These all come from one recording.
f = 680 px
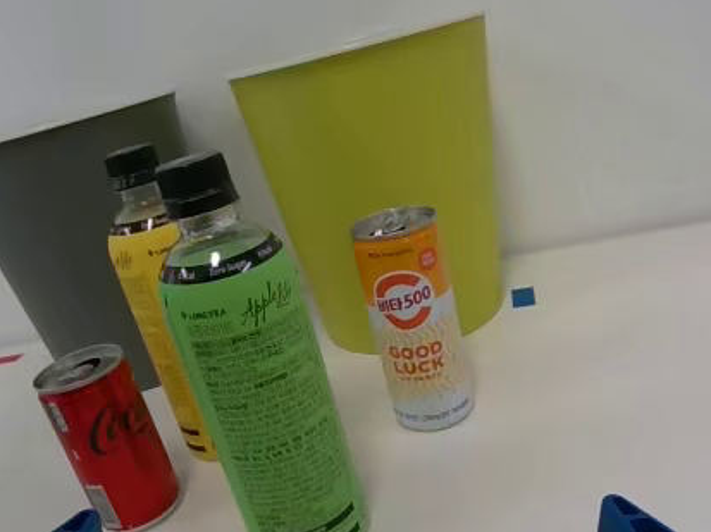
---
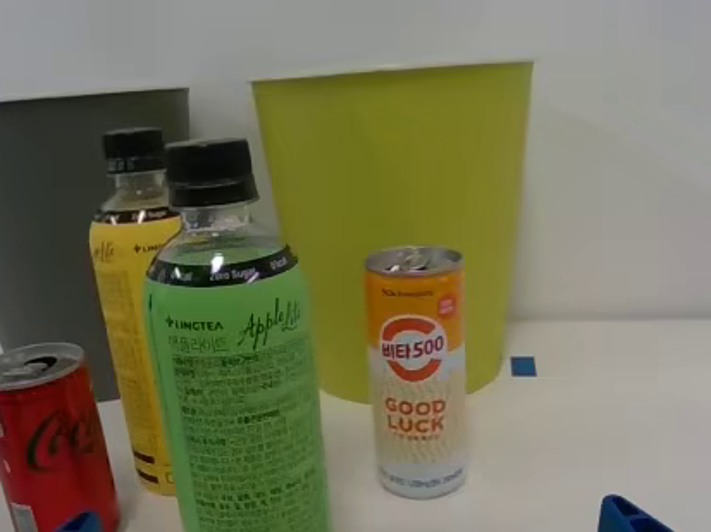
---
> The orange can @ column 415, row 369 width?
52 millimetres.
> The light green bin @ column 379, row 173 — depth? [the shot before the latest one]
467 millimetres.
